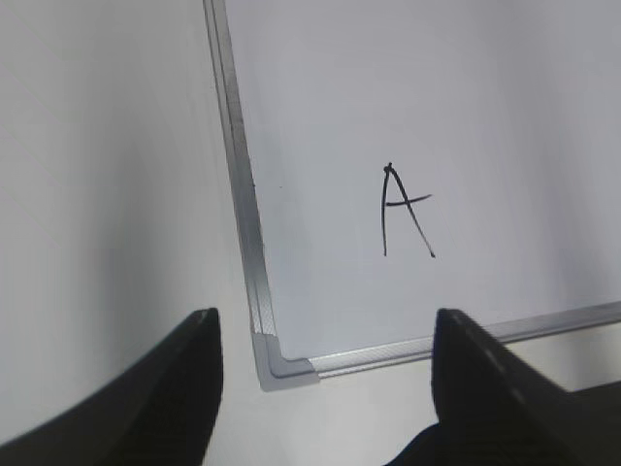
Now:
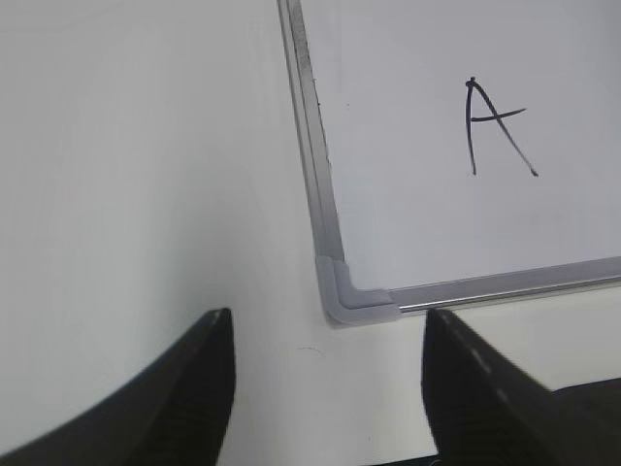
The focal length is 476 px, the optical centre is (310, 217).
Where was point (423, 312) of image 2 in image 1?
[337, 376]
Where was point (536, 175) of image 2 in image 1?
[433, 256]
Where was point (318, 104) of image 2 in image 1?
[254, 184]
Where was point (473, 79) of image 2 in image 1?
[390, 164]
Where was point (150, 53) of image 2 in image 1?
[87, 122]
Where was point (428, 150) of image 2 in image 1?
[348, 233]
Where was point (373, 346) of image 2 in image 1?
[297, 404]
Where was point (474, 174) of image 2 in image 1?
[385, 255]
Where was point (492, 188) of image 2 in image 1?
[398, 268]
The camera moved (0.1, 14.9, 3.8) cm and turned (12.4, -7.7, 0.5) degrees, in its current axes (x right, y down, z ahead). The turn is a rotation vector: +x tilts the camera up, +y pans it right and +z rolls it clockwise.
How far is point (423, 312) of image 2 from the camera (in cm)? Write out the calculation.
Same point in image 1: (337, 376)
Lens distortion: small
Corrected for the turn = (337, 376) rotated by (-12.4, 7.7, -0.5) degrees = (411, 505)
Shift in y = 505 - 312 = 193 px
Pixels from centre = 505 - 217 = 288 px
Depth = (focal length * move down - pixels from centre * move ahead) / shift = (476 * 14.9 - 288 * 3.8) / 193 = (7092.4 - 1094.4) / 193 = 5998 / 193 = 31.1 cm
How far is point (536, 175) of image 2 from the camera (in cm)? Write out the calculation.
Same point in image 1: (433, 256)
Lens distortion: small
Corrected for the turn = (433, 256) rotated by (-12.4, 7.7, -0.5) degrees = (512, 366)
Shift in y = 366 - 175 = 191 px
Pixels from centre = 366 - 217 = 149 px
Depth = (focal length * move down - pixels from centre * move ahead) / shift = (476 * 14.9 - 149 * 3.8) / 191 = (7092.4 - 566.2) / 191 = 6526.2 / 191 = 34.2 cm
